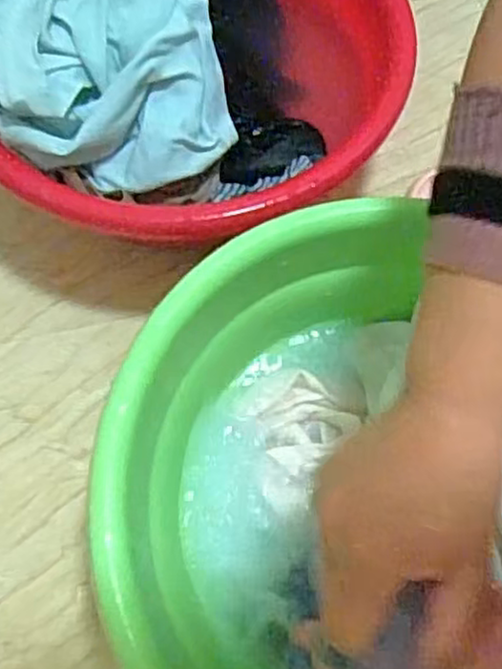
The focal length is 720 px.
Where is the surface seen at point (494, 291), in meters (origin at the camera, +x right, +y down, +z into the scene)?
(0.109, -0.021, 0.319)

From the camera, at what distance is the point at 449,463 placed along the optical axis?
326mm

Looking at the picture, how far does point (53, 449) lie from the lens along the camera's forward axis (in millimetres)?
546

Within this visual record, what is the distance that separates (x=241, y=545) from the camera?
499 millimetres

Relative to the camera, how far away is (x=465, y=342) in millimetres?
327

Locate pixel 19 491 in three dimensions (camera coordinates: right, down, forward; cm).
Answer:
(-16.7, 11.0, 53.5)

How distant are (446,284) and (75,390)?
32.8cm

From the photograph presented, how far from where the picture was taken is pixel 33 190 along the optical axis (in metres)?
0.485

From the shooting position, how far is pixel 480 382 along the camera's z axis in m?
0.326

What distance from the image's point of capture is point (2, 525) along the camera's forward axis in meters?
0.526

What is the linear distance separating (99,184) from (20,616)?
0.298m

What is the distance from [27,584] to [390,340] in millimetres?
309

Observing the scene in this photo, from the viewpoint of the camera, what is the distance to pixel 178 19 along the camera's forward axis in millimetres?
479

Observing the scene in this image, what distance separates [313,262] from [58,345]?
219 mm

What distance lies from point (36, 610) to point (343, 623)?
26.6 centimetres

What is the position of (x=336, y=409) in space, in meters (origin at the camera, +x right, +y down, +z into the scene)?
(0.063, 0.052, 0.531)

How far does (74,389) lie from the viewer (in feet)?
1.844

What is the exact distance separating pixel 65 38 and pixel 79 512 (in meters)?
0.332
